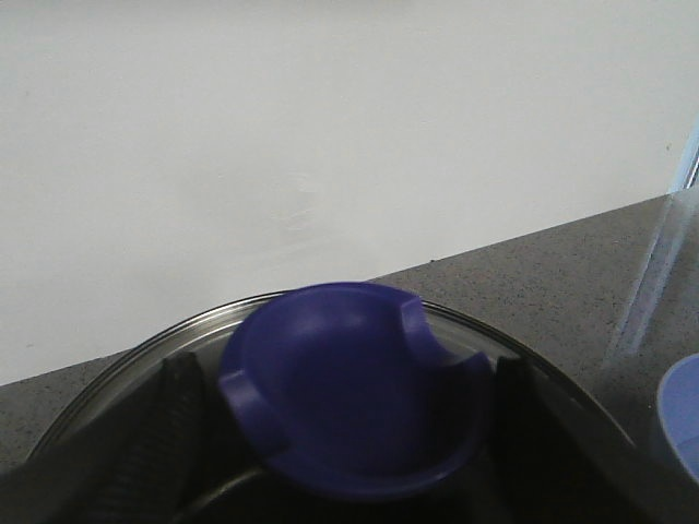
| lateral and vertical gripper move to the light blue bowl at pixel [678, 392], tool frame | right by 19.1 centimetres, down by 11.9 centimetres |
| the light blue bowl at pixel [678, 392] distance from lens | 31.2 centimetres |
